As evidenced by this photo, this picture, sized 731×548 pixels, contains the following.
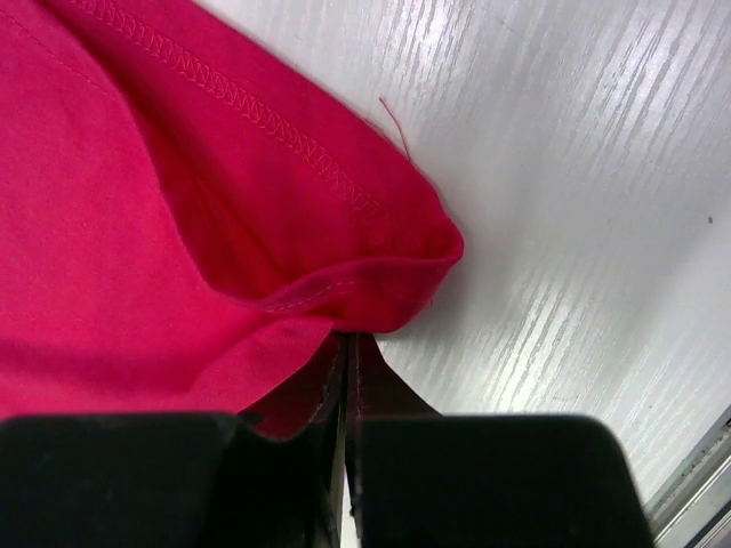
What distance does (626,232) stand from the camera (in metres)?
0.120

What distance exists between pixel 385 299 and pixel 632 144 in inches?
3.00

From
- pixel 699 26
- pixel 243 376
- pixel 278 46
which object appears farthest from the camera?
pixel 243 376

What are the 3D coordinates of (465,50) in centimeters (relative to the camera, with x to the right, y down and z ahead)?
(2.4, -5.7, 11.2)

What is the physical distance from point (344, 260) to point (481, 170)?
0.046 m

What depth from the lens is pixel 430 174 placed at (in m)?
0.126

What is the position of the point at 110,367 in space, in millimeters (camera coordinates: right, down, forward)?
(-93, 32, 161)

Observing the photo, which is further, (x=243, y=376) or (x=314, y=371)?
(x=243, y=376)

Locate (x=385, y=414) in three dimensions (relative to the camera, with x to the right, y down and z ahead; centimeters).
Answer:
(0.3, 2.4, 7.8)

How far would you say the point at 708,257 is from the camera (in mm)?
117

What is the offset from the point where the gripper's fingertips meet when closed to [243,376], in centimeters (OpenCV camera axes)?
(-3.6, 1.4, 0.2)

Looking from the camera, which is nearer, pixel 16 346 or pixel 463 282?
pixel 463 282

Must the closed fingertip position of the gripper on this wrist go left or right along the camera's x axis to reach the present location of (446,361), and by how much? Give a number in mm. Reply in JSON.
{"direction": "right", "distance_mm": 31}

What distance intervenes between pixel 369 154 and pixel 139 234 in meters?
0.078

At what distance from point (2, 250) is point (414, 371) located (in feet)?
0.481

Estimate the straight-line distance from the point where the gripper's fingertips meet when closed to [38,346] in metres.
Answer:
0.116

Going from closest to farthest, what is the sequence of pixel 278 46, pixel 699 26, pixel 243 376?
pixel 699 26 < pixel 278 46 < pixel 243 376

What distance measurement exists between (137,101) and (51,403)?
0.120 metres

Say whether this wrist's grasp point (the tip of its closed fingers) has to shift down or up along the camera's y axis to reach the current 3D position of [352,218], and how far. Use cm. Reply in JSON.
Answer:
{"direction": "up", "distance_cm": 3.6}

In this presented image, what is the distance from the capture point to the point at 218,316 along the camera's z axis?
14.7cm

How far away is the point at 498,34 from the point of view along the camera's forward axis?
109 millimetres

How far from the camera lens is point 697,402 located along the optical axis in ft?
0.442

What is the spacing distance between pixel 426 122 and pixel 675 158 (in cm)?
6.2

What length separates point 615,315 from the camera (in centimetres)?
13.0

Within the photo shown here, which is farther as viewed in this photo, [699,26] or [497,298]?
[497,298]

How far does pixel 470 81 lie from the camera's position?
0.376ft

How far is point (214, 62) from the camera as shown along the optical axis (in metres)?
0.120
